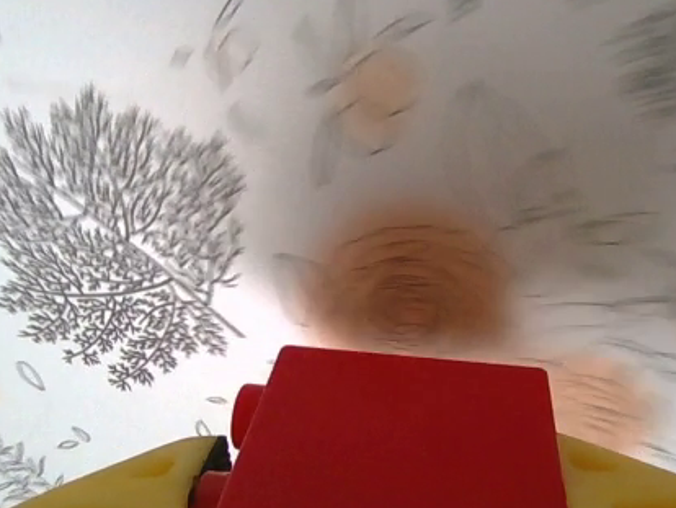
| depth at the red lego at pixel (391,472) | 0.073 m |
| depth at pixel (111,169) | 0.118 m |
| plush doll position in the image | No plush doll visible |
